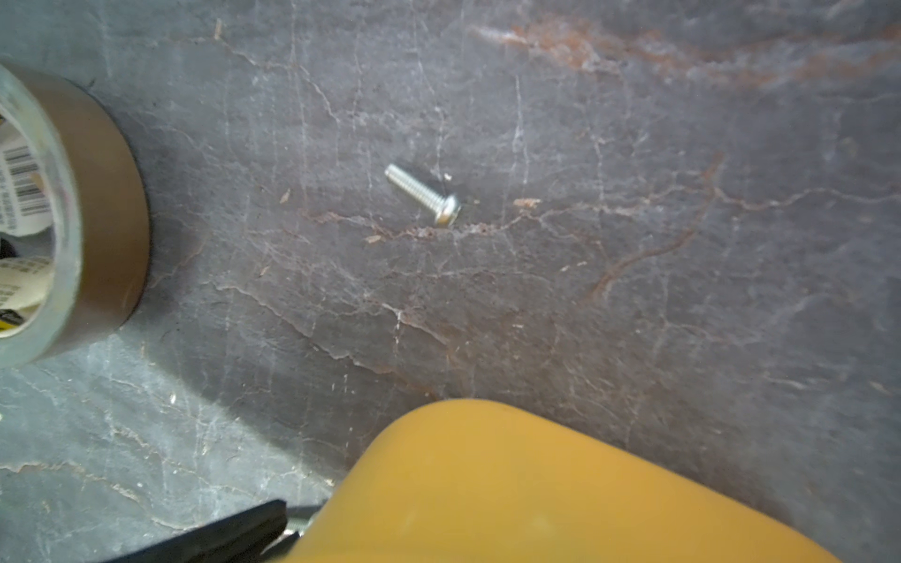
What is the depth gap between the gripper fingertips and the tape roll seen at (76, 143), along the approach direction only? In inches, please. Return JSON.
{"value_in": 1.7}
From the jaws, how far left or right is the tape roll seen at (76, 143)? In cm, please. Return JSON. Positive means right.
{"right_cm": -11.7}
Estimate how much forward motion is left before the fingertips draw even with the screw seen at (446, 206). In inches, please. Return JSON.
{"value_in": 1.2}
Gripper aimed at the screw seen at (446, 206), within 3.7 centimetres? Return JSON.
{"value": false}
